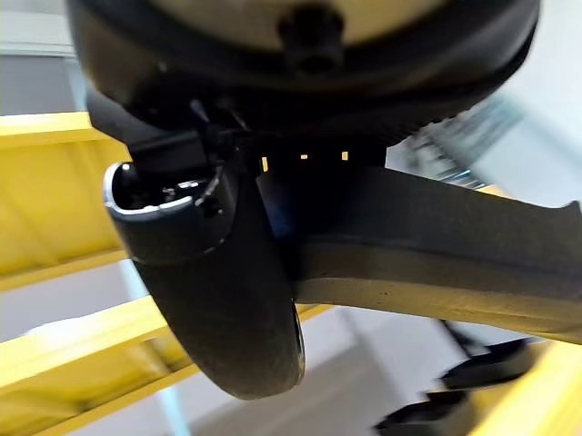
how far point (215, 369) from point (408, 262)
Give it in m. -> Roughly 0.077m.
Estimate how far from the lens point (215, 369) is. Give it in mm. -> Approximately 98mm.
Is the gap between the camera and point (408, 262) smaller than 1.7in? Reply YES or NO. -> NO
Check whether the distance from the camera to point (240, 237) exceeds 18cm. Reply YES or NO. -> NO
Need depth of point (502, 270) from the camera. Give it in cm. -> 9.2cm.
